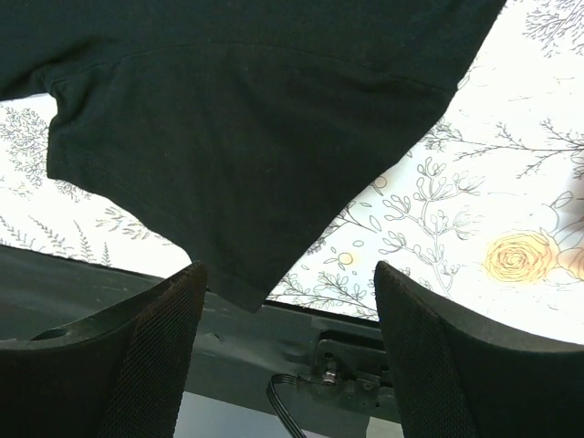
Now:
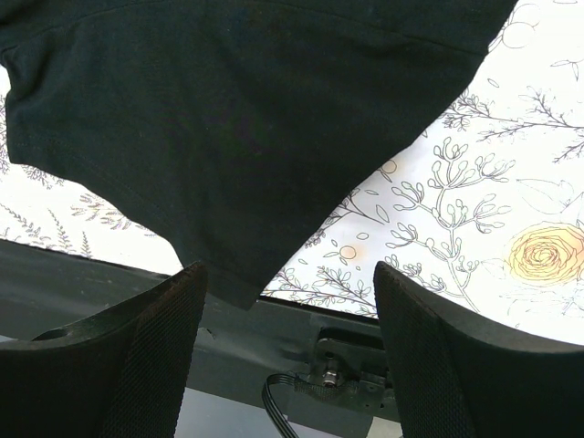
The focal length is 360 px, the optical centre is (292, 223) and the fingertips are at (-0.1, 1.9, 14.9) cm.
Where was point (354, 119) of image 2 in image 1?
[350, 141]
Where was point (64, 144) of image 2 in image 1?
[96, 162]
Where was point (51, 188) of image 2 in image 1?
[79, 201]
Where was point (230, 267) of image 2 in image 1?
[239, 273]
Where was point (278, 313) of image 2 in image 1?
[282, 317]
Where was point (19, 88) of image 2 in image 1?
[63, 114]
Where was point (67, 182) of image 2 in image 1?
[94, 196]
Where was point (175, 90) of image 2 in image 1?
[198, 117]
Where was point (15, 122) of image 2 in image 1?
[55, 143]
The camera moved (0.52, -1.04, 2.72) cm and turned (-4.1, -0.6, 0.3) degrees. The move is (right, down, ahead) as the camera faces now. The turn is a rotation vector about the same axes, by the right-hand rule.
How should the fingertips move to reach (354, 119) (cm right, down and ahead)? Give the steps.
Match in image 1: (350, 141)
Lens distortion: small
Without the rotation = (350, 141) rotated by (4.1, 0.6, -0.3) degrees = (355, 113)
Parallax in y = 113 − 119 = -6 px, too small to triangulate
Depth by eye ≈ 16.2 cm
Right of the camera = (x − centre x) × depth / focal length = (354 − 292) × 16.2 / 360 = 2.8 cm
Down from the camera = (y − centre y) × depth / focal length = (119 − 223) × 16.2 / 360 = -4.7 cm
Offset = (right, down, depth) − fingertips = (2.8, -4.7, 16.2) − (-0.1, 1.9, 14.9) = (2.9, -6.6, 1.3) cm
Would the fingertips close on that exact spot? no
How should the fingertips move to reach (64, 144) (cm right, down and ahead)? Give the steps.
Match in image 1: (96, 162)
Lens distortion: small
Without the rotation = (96, 162) rotated by (4.1, 0.6, -0.3) degrees = (98, 137)
Parallax in x = 98 − 64 = 34 px
Pixels from centre = 98 − 292 = -194 px
Depth = (focal length × move right − pixels from centre × move ahead) / parallax = (360 × 0.52 − (-194) × 2.72) / 34 = (187.2 − (-527.68)) / 34 = 714.88 / 34 = 21.0 cm
Right of the camera ≈ -13.5 cm
Down from the camera ≈ -4.6 cm
Offset = (right, down, depth) − fingertips = (-13.5, -4.6, 21.0) − (-0.1, 1.9, 14.9) = (-13.4, -6.5, 6.1) cm
Would the fingertips close on that exact spot? no
